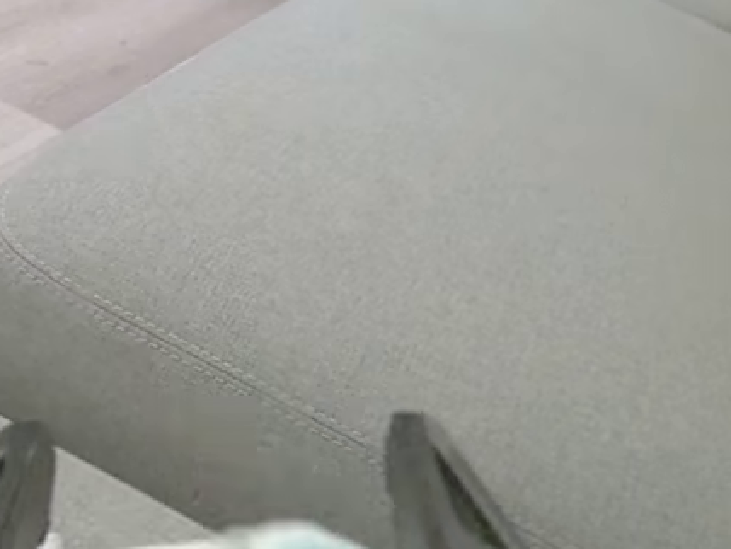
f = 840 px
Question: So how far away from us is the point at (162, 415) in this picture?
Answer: Looks like 44.0 centimeters.

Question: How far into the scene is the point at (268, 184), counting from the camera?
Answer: It's about 53.7 centimeters away.

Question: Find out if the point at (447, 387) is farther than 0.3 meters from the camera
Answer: yes

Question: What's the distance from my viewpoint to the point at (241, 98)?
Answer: Its depth is about 62.2 centimeters.

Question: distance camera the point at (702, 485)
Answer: Its depth is about 47.9 centimeters.

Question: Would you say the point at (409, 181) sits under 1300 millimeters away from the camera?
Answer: yes

